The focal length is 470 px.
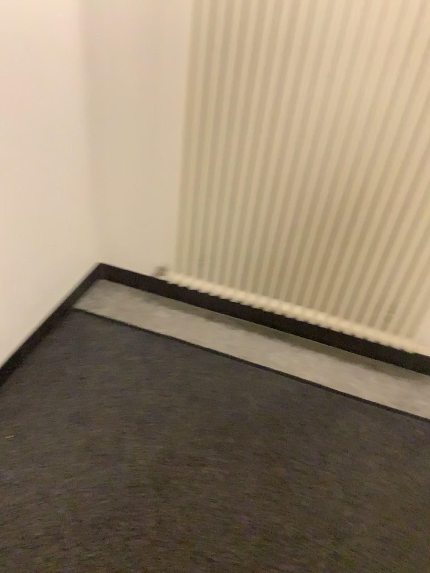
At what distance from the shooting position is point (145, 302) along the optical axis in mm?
2119

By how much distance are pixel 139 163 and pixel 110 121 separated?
7.4 inches

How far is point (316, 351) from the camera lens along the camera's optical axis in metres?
1.98

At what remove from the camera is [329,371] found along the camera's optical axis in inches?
74.3

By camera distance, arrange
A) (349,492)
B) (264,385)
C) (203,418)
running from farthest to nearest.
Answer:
(264,385) > (203,418) > (349,492)

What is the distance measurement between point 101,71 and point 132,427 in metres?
1.25

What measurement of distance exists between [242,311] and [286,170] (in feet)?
2.34

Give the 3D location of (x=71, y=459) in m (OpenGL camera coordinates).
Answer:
(-0.45, -0.56, -1.48)

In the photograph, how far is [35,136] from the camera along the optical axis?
1.42 meters

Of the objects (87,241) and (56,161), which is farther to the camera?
(87,241)

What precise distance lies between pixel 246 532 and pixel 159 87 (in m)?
1.47

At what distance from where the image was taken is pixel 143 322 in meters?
2.00

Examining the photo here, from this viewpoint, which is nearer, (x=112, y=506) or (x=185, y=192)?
(x=112, y=506)

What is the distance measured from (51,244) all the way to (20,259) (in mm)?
176

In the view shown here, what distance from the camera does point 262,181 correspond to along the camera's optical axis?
65.6 inches

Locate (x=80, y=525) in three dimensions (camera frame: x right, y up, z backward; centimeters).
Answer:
(-37, -69, -132)

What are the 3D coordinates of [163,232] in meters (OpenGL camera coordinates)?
(-0.21, 0.20, -2.00)

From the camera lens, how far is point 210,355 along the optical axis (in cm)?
189

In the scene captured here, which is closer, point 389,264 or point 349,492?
point 349,492

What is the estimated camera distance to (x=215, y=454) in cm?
154

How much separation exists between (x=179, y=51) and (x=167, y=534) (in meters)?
1.49

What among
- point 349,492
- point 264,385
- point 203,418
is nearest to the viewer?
point 349,492

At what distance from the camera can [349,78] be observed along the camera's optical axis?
1.40m
